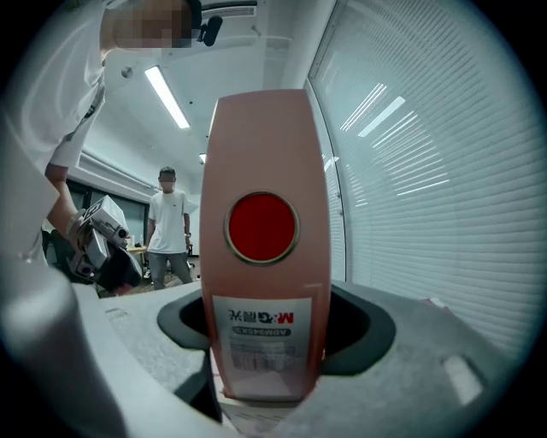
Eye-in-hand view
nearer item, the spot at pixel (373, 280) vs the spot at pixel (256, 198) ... the spot at pixel (256, 198)
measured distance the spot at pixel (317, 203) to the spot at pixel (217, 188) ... 5.5 cm
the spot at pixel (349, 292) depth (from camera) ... 6.7 cm
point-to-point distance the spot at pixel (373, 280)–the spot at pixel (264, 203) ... 70.4 cm
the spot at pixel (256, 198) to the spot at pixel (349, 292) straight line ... 7.9 cm
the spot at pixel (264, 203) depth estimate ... 6.4 cm
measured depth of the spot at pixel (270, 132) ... 6.9 cm
